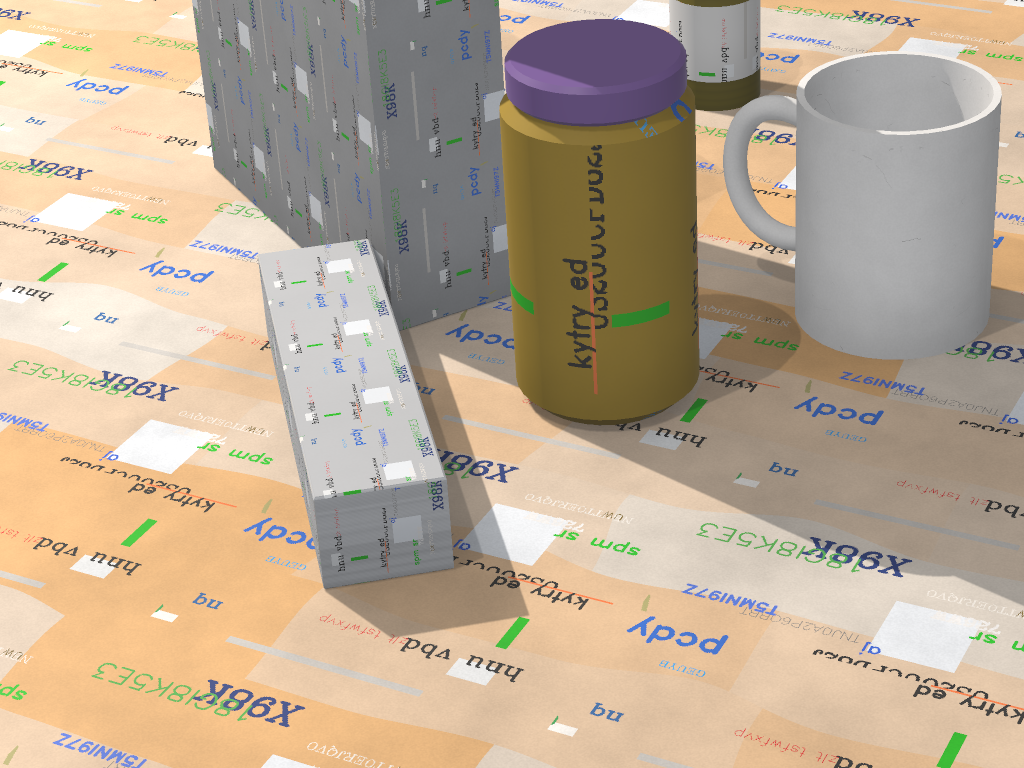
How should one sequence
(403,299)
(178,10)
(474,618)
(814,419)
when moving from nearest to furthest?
(474,618) < (814,419) < (403,299) < (178,10)

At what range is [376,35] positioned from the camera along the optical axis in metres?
0.897

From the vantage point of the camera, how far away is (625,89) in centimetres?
82.1

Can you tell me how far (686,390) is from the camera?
0.897m

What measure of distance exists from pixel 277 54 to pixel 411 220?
0.337 ft

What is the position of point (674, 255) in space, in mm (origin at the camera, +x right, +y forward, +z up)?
(60, 862, 47)

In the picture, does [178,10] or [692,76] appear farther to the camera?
[178,10]

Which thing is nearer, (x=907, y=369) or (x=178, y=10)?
(x=907, y=369)

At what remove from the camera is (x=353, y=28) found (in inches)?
35.60

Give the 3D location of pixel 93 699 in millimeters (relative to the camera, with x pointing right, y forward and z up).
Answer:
(-137, 768, -103)

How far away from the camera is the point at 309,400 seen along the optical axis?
847mm

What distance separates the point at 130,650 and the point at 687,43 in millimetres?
465

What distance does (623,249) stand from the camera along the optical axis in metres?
0.849

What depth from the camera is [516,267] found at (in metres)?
0.876

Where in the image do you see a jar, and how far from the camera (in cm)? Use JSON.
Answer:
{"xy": [601, 219], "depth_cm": 84.2}

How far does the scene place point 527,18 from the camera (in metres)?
1.243

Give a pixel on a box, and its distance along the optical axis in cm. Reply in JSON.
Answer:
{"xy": [354, 417], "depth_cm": 83.6}

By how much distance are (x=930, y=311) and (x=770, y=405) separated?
75 millimetres

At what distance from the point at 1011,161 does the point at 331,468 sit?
0.409 m
